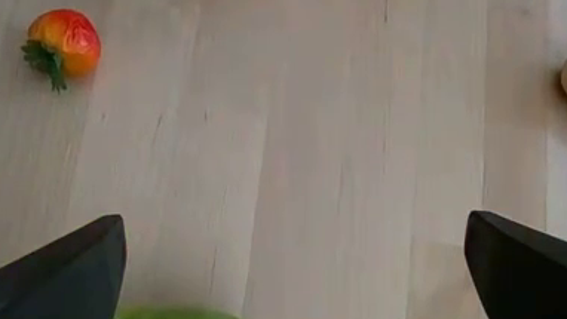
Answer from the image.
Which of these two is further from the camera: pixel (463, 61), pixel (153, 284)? pixel (463, 61)
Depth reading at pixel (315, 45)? 28.9 centimetres
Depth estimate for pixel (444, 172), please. 30.1 centimetres
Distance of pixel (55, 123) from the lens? 23.7 centimetres
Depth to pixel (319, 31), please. 29.1 centimetres
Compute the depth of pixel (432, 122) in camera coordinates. 30.4 centimetres
